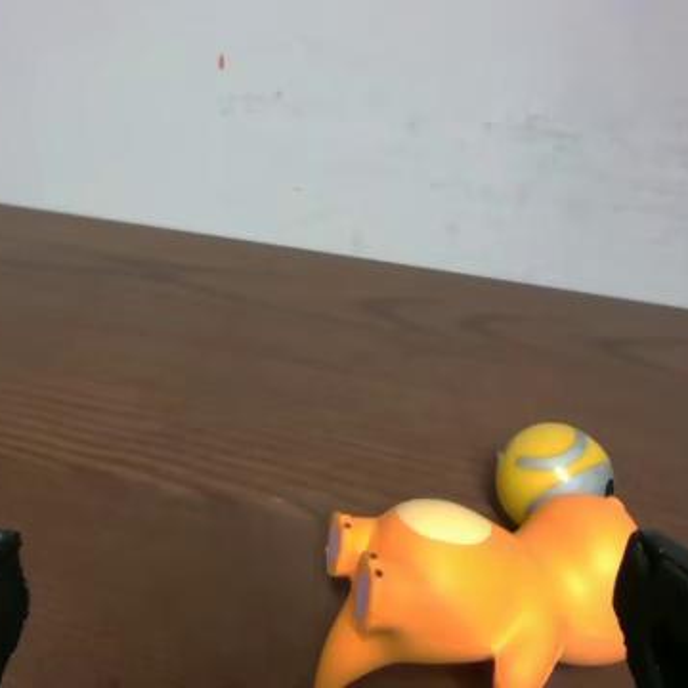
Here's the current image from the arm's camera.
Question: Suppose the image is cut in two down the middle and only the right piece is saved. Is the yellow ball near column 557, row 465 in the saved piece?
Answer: Yes

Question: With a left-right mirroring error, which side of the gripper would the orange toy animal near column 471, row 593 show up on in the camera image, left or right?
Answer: Left

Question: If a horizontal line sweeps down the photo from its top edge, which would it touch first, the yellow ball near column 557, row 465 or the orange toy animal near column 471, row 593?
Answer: The yellow ball

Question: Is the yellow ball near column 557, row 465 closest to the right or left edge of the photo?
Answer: Right

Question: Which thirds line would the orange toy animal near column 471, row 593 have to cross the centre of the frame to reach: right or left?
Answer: Left

